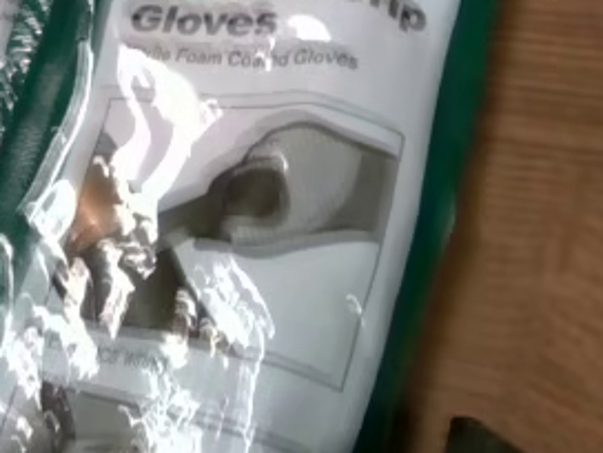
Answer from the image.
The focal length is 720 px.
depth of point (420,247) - 4 inches
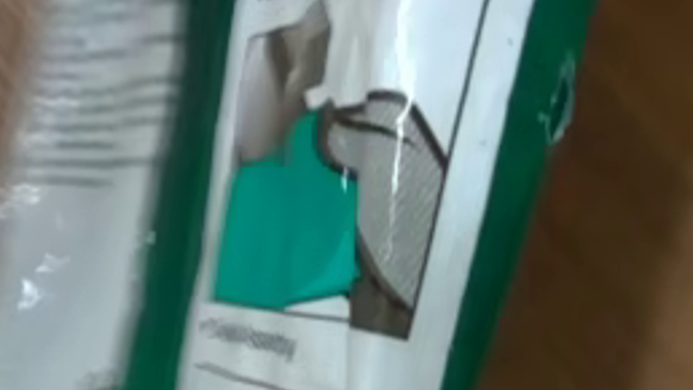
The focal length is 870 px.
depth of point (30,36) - 8 inches
